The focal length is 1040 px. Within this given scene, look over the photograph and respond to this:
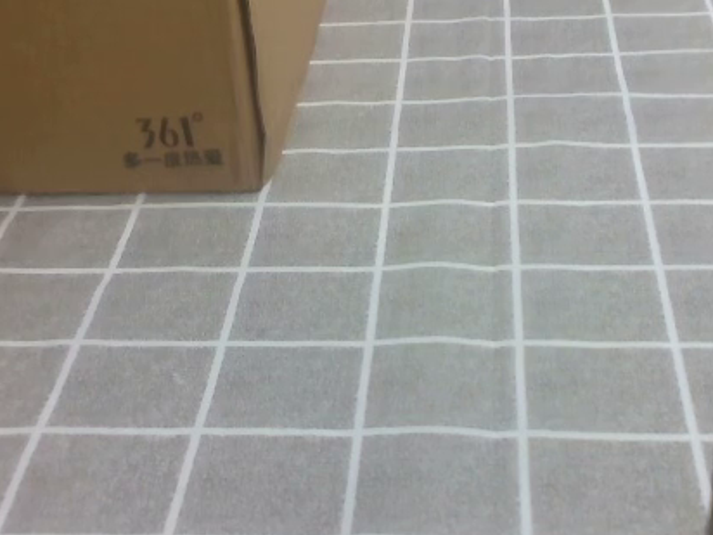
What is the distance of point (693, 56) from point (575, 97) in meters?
0.066

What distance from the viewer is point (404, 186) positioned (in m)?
0.407

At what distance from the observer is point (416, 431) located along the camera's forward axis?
0.304 m

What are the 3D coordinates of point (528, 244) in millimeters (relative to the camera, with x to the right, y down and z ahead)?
(62, -8, 371)

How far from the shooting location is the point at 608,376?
31.6cm

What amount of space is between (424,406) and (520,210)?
0.108m

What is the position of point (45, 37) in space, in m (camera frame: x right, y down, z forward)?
(-0.108, -0.080, 0.372)

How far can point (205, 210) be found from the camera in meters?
0.404

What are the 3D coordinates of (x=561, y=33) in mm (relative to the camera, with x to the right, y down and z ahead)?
(97, -111, 499)

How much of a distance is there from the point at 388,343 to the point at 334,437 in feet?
0.142

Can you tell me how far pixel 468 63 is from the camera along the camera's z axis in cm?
48.4

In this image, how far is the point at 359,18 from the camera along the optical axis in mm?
528

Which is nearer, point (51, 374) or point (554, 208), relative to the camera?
point (51, 374)

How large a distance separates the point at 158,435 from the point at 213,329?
0.048 metres

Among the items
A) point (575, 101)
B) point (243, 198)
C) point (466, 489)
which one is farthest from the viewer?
point (575, 101)

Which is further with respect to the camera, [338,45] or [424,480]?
[338,45]

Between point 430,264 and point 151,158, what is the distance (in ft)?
0.385

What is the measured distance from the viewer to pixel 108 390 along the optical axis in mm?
328

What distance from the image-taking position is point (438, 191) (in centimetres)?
40.2

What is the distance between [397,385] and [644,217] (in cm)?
12.3

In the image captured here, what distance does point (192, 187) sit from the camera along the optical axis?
409mm

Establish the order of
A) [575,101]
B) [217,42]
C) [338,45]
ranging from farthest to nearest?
[338,45], [575,101], [217,42]

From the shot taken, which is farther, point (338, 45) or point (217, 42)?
point (338, 45)
